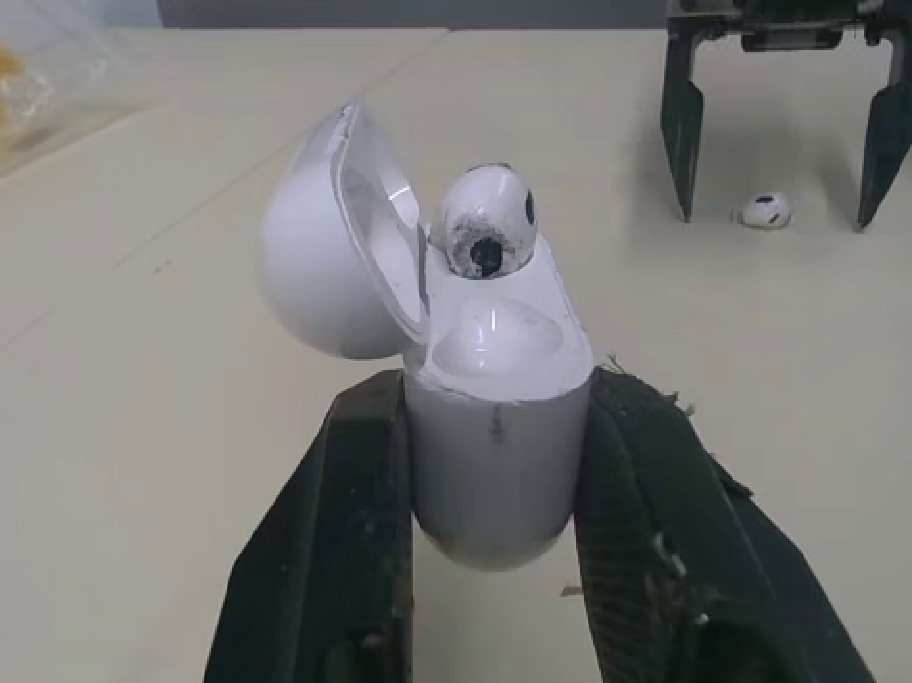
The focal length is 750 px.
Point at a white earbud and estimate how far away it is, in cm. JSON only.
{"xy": [488, 202], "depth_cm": 8.7}
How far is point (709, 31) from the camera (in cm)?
27.0
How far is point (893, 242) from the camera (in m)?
0.294
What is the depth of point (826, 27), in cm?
25.4
